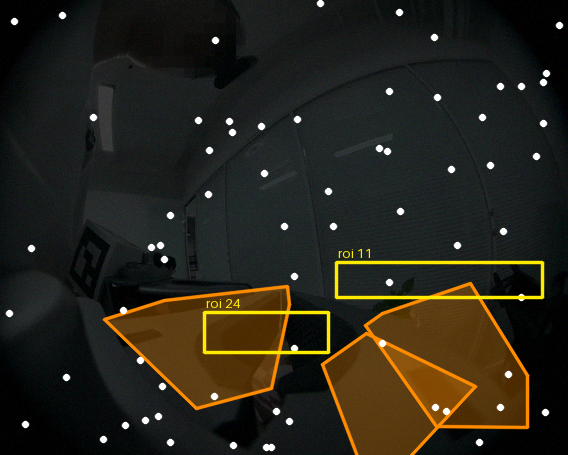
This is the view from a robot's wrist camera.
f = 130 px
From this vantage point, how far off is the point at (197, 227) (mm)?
around 2110 mm

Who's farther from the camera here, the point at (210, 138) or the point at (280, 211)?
the point at (210, 138)

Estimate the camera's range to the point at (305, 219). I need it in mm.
around 940 mm

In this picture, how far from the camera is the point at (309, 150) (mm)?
around 937 mm

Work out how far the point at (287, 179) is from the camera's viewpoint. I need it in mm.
around 1049 mm

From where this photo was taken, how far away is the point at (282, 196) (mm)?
around 1068 mm

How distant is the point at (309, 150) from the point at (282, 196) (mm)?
around 416 mm

